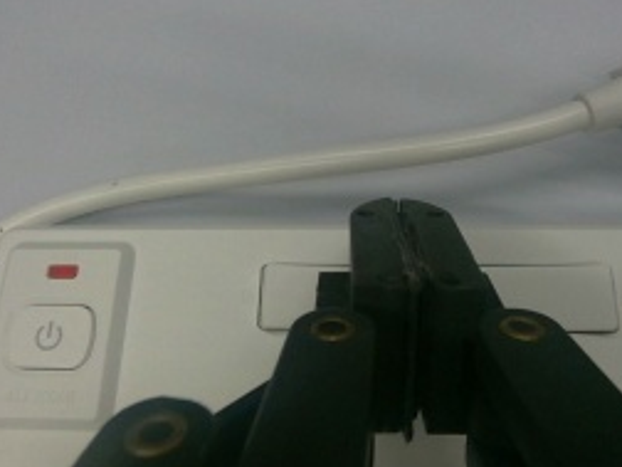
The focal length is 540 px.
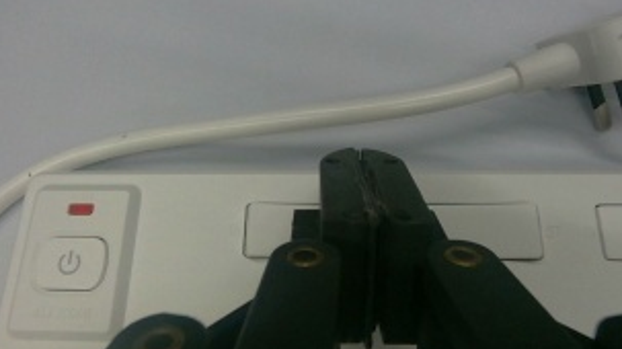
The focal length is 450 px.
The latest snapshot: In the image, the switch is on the left.
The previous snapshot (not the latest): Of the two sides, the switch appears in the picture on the left.
